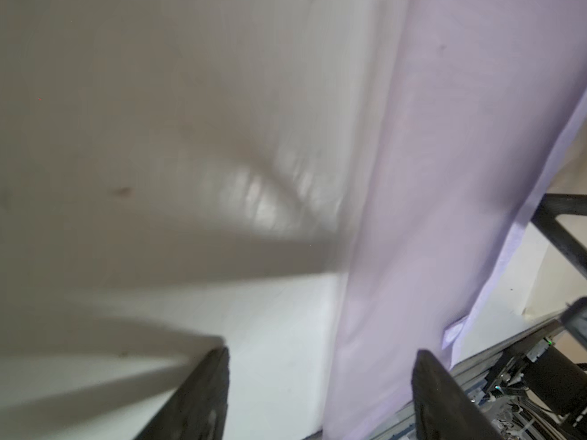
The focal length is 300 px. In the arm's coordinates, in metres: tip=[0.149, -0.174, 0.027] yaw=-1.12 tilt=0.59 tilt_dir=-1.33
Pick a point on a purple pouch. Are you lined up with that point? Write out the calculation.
Purple pouch: pixel (528, 4)
Where the gripper would land: (291, 318)
Gap right in the image ≈ 0.074 m
Gap up in the image ≈ 0.091 m
Image right, in the arm's axes = (cos(yaw), sin(yaw)) = (cos(-1.12), sin(-1.12)) = (0.436, -0.900)
Image up, in the arm's axes = (-sin(yaw), cos(yaw)) = (0.900, 0.436)
Move = gap right · image right + gap up · image up = 0.074 · (0.436, -0.900) + 0.091 · (0.900, 0.436) = (0.114, -0.027) m
Goal = tip + move = (0.149, -0.174) + (0.114, -0.027) = (0.263, -0.201) m
Distance to move = √(0.114² + (-0.027)²) = 0.117 m
Lined up (within 0.02 m)? 0.117 ≥ 0.02, so no
